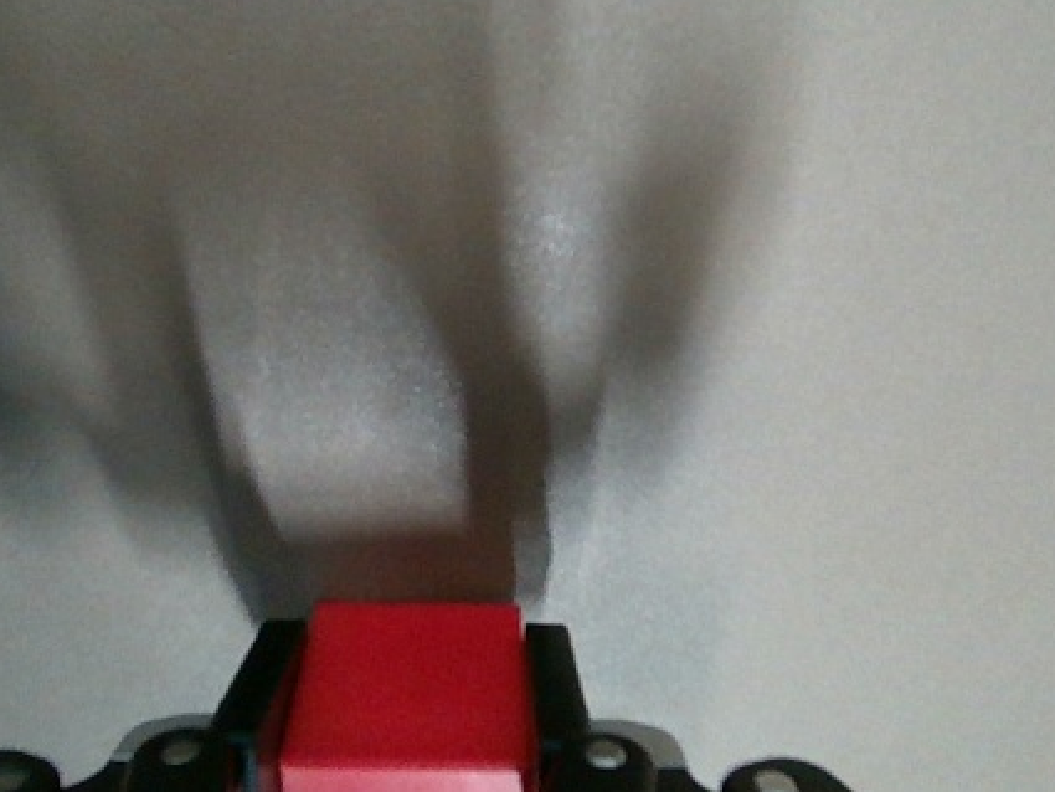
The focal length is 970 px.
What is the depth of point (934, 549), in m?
0.158
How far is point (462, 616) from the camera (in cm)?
15.0
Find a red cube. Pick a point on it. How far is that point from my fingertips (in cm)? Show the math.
Where the fingertips would meet: pixel (413, 719), depth: about 16.4 cm
Red cube: pixel (408, 760), depth: about 12.2 cm
Forward = object depth - fingertip depth = 12.2 - 16.4 = -4.2 cm
Right of the fingertips: about 0.2 cm
Down from the fingertips: about -1.1 cm
Straight-line distance = sqrt(forward^2 + right^2 + down^2) = sqrt((-4.2)^2 + 0.2^2 + (-1.1)^2) = 4.3 cm
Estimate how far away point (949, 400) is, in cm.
14.2
